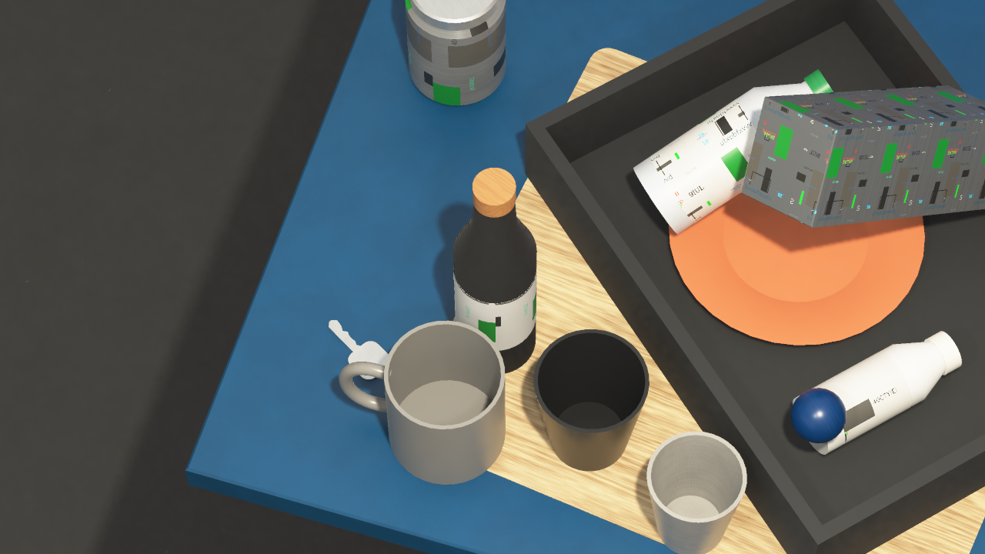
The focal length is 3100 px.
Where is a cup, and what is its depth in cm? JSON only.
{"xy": [695, 490], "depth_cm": 226.4}
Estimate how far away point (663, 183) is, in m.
2.310
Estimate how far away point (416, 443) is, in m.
2.229
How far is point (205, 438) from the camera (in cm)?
229.9
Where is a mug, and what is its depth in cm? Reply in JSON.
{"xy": [439, 401], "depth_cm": 230.7}
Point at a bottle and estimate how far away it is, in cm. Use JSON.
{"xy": [497, 270], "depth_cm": 218.9}
